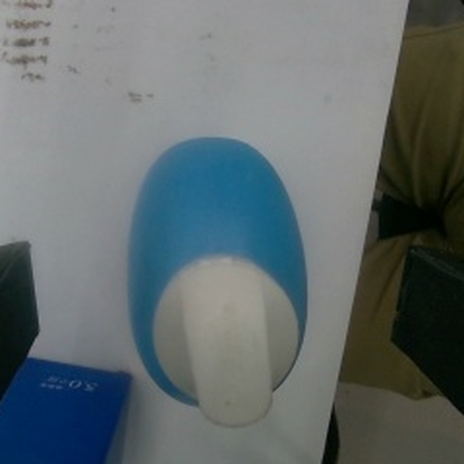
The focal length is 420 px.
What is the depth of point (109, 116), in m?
0.28
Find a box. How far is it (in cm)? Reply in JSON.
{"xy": [57, 422], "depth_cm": 22.7}
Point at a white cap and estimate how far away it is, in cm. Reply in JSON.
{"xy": [227, 343], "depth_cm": 8.6}
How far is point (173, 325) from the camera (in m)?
0.10
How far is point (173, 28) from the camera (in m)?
0.27
